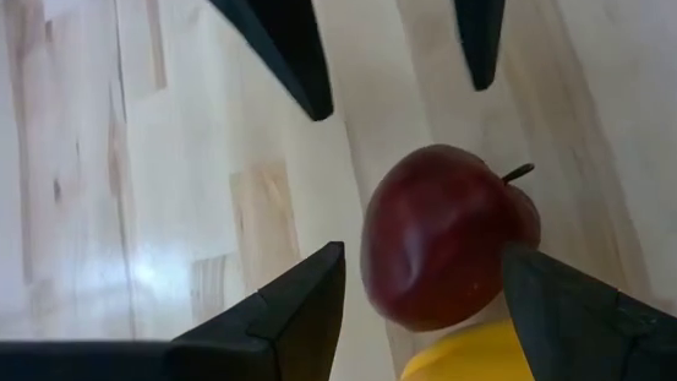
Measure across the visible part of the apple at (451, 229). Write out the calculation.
Actual size: about 7.1 cm
Opposite edges: (429, 330), (469, 153)
Apparent size = sqrt((469 - 429)^2 + (330 - 153)^2) = 181 px
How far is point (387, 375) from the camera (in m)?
0.204
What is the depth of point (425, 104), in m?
0.212
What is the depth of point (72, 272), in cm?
29.8
